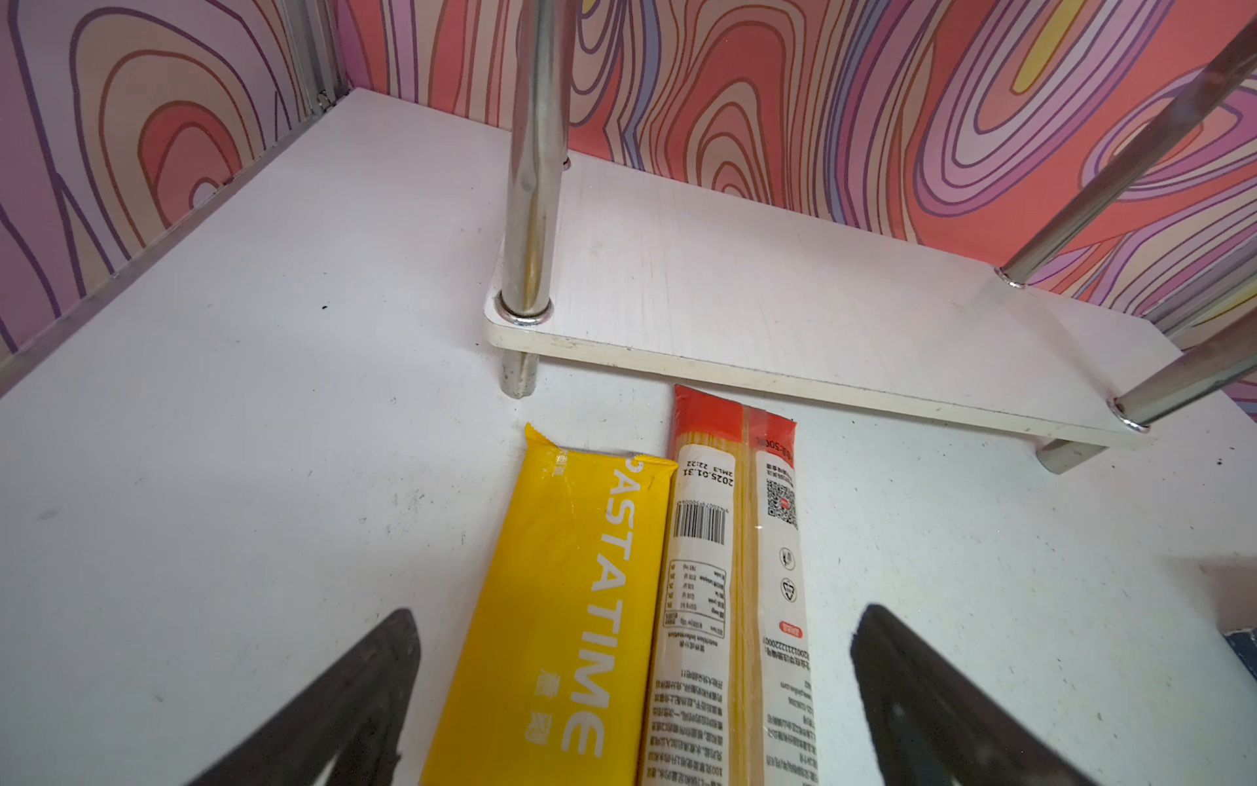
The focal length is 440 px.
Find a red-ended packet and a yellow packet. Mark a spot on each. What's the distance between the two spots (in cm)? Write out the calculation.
Red-ended packet: at (730, 729), depth ≈ 17.6 cm
Yellow packet: at (547, 692), depth ≈ 17.2 cm
Difference across the image ≈ 7.5 cm
Depth difference = 17.6 - 17.2 = 0.4 cm
Distance = √(difference across the image² + depth difference²) = √(7.5² + 0.4²) = 7.5 cm
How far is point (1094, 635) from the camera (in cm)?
29.0
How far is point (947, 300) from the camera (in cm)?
37.7
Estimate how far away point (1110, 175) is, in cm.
36.8
